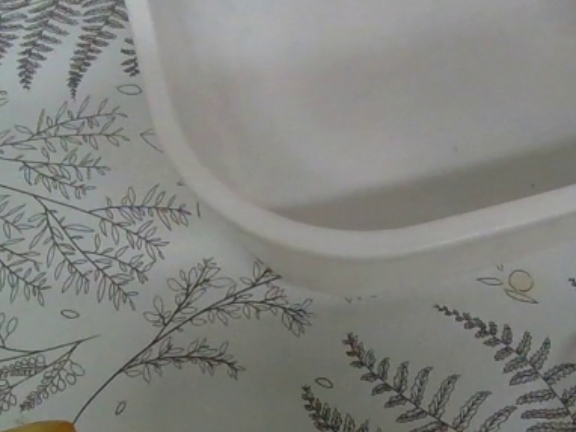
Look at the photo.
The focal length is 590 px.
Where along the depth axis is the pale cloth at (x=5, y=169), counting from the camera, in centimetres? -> About 20.8 cm
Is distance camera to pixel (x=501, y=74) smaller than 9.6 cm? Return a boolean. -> False
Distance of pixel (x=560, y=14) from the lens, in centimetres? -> About 21.4 cm
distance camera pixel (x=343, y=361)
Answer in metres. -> About 0.169 m
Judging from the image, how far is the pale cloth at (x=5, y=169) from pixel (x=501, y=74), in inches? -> About 6.9 in
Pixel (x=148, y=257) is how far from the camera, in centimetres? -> About 18.9 cm
